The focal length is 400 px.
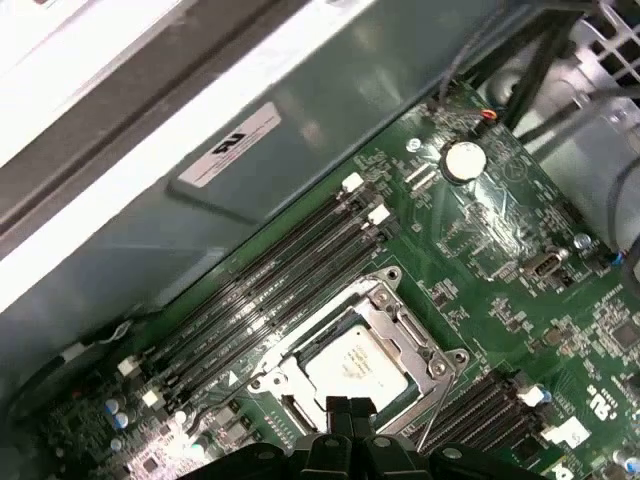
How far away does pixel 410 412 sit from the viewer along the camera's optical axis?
0.675 feet

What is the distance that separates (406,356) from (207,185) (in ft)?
0.448

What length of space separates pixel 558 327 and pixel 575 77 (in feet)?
0.462

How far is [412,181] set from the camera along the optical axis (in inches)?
8.27

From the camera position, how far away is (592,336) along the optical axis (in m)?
0.204

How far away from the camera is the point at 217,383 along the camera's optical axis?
214 millimetres

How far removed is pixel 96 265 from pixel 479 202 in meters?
0.178

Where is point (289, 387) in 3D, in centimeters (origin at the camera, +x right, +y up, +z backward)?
(-1.5, -7.4, -20.7)

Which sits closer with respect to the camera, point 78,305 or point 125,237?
point 125,237

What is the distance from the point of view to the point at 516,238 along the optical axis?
207 millimetres

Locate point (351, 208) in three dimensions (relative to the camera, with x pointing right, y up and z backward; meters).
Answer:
(0.017, 0.019, -0.202)

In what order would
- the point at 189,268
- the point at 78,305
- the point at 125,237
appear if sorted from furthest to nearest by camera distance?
the point at 189,268, the point at 78,305, the point at 125,237

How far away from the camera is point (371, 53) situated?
119 mm

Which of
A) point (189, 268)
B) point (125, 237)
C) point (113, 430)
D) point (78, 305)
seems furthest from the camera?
point (113, 430)

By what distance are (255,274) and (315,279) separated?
0.105ft

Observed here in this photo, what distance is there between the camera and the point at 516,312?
20.6cm

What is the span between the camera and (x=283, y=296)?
0.691ft

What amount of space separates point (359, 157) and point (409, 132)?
0.097ft

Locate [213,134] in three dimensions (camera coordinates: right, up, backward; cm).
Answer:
(-1.8, 1.9, -6.7)

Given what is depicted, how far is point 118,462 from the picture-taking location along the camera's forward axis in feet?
0.710

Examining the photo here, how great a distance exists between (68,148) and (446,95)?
18.6 cm

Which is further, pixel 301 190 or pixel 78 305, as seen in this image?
pixel 301 190

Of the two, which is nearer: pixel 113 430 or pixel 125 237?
pixel 125 237
